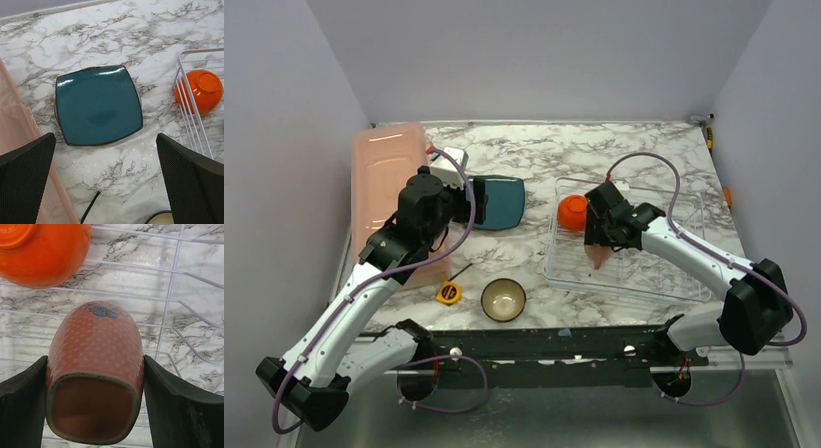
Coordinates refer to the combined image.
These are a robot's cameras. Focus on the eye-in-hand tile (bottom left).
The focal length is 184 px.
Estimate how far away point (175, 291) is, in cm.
21.9
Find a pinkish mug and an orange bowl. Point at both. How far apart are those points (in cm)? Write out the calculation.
Pinkish mug: pixel (95, 360), depth ≈ 9.9 cm
Orange bowl: pixel (30, 248), depth ≈ 13.3 cm
Difference in the image plane ≈ 9.2 cm
Depth difference = 13.3 - 9.9 = 3.4 cm
Distance = √(difference in the image plane² + depth difference²) = √(9.2² + 3.4²) = 9.8 cm
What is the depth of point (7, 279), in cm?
16.0
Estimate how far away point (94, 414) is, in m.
0.103
